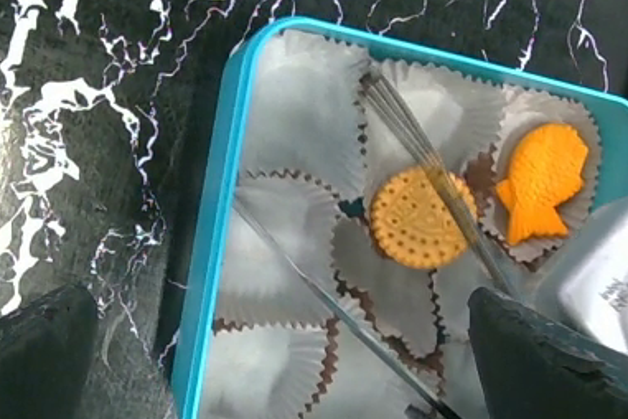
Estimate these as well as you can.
In the photo, the paper cup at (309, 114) appears, relative to the round orange cookie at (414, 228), more to the left.
Vertical direction in the photo, the paper cup to the round orange cookie: down.
